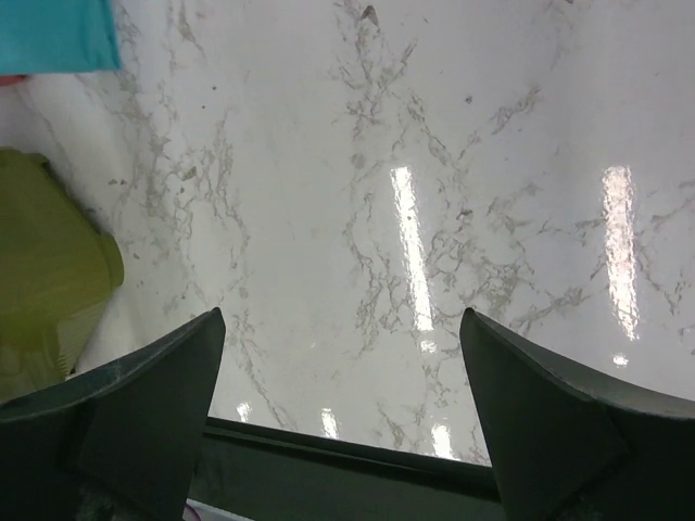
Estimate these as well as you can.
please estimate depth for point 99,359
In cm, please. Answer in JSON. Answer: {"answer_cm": 63}
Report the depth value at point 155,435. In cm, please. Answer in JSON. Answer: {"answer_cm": 10}
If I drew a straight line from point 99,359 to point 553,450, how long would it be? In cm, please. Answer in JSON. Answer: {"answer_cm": 69}
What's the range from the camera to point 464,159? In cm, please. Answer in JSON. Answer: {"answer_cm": 31}
